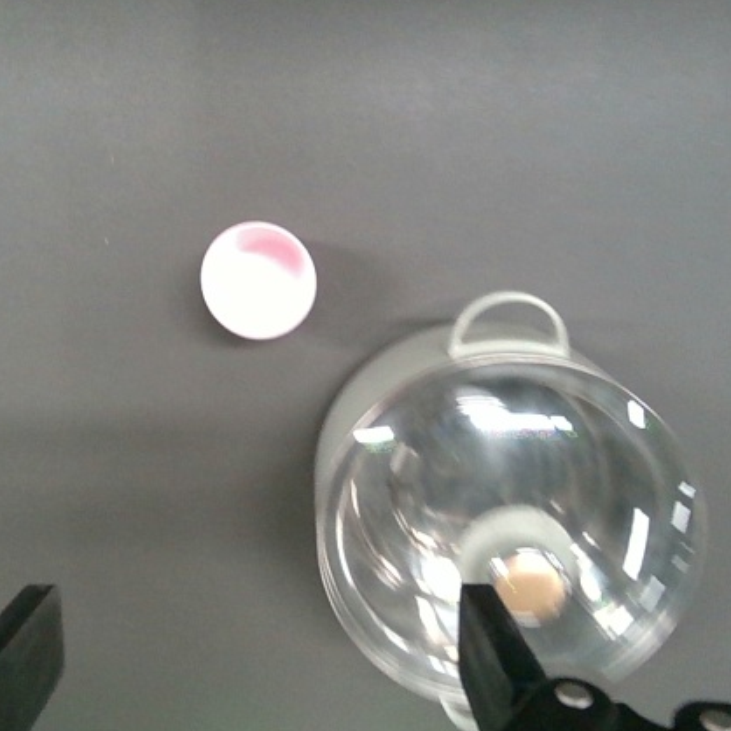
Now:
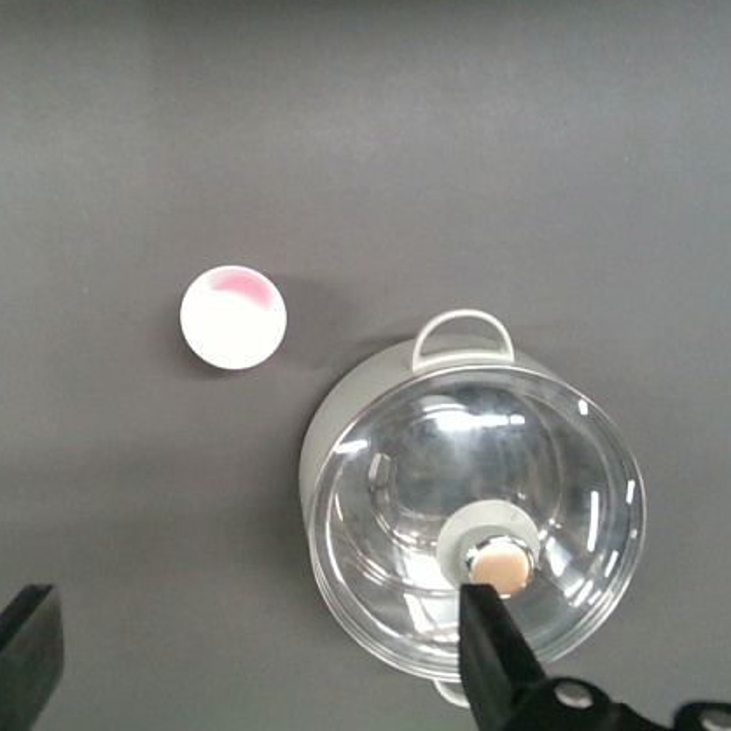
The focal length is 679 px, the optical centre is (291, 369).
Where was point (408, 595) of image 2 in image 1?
[421, 601]
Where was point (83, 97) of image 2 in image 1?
[119, 29]
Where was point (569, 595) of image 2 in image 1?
[604, 625]
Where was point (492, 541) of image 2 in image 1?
[519, 551]
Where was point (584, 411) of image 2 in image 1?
[640, 419]
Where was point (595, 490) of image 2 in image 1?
[639, 508]
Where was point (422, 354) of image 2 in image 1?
[463, 339]
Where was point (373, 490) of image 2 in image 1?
[394, 485]
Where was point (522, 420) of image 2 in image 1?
[567, 423]
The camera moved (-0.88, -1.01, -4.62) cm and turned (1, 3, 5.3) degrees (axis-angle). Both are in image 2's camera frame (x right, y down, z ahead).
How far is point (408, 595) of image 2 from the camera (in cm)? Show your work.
Match in image 1: (421, 601)
Lens distortion: small
Corrected for the turn = (421, 601) rotated by (-1, -3, -5.3) degrees = (406, 601)
Shift in y = 601 − 595 = 6 px, too small to triangulate
Depth by eye ≈ 50.5 cm
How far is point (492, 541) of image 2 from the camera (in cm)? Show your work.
Match in image 1: (519, 551)
Lens distortion: small
Corrected for the turn = (519, 551) rotated by (-1, -3, -5.3) degrees = (497, 541)
Shift in x = 497 − 492 = 5 px, too small to triangulate
Depth by eye ≈ 43.0 cm
